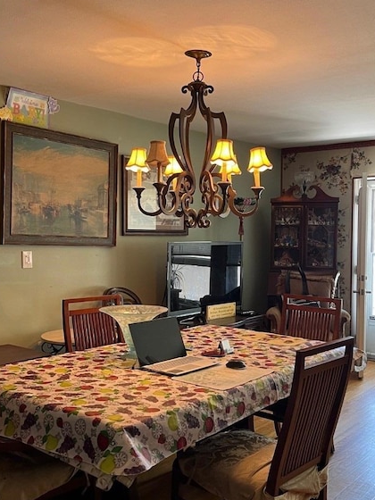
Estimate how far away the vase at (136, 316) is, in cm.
300.0
